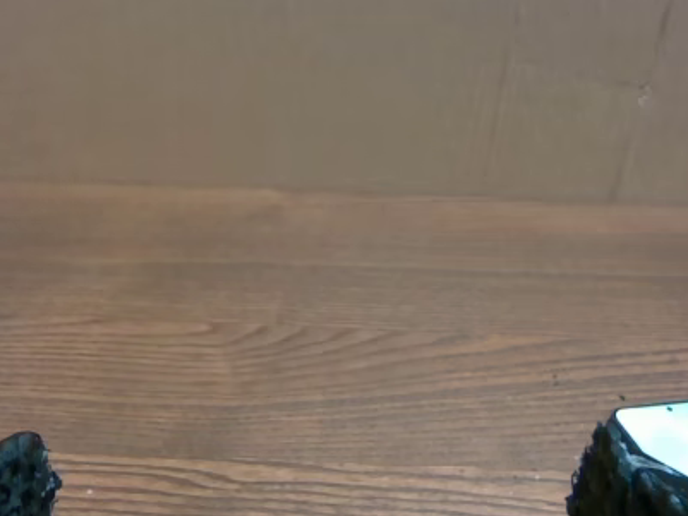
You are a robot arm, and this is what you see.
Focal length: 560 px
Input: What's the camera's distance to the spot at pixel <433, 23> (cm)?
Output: 54
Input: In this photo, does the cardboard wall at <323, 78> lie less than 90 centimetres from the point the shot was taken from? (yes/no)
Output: yes
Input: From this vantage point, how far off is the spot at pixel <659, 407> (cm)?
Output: 33
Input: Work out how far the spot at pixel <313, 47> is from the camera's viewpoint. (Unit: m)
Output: 0.55
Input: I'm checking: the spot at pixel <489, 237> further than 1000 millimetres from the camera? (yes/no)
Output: no
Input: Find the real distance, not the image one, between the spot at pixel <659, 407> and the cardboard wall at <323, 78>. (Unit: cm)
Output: 41
